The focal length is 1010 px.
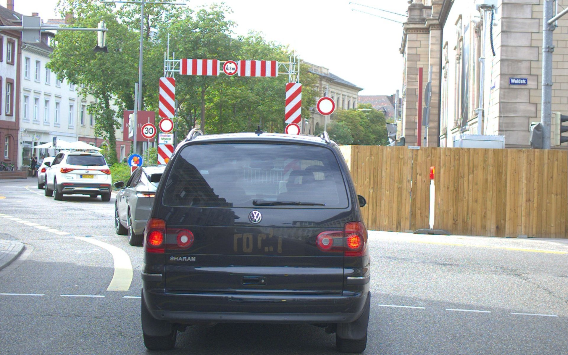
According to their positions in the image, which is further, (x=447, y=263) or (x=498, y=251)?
(x=498, y=251)

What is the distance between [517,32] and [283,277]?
22522mm

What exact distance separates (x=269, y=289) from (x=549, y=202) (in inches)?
671

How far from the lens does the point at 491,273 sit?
15056mm

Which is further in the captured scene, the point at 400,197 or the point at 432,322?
the point at 400,197

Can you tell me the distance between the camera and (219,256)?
6.94 meters

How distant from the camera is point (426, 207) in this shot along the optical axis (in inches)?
923

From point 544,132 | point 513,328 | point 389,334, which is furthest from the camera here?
point 544,132

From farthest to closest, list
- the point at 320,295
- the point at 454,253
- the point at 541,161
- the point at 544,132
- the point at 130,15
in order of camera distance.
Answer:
the point at 130,15, the point at 544,132, the point at 541,161, the point at 454,253, the point at 320,295

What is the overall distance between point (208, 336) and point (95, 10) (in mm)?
50029

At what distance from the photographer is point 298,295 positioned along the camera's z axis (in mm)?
6967

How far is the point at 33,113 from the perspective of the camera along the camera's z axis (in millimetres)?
79452

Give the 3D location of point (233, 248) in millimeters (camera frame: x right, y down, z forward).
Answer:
(-334, 515, 7025)

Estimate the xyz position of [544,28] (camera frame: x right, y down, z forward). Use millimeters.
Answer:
(7233, -3982, 27965)

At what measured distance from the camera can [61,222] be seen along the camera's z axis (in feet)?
77.1

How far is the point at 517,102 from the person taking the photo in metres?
28.0

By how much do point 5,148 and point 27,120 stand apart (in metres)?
4.09

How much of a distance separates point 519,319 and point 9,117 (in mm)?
67839

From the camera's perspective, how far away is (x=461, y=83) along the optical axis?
47009mm

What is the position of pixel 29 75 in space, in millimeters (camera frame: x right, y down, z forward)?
(-19481, -7540, 78057)

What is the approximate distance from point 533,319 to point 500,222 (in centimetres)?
1271

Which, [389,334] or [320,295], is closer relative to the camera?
[320,295]

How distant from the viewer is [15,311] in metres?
10.1
